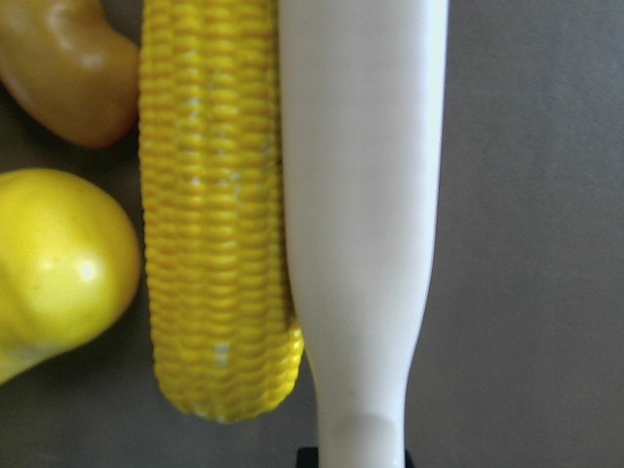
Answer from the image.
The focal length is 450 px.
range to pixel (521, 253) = 0.174 m
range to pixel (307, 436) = 0.190 m
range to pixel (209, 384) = 0.120 m
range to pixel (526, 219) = 0.170 m
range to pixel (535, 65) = 0.156 m
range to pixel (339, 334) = 0.101 m
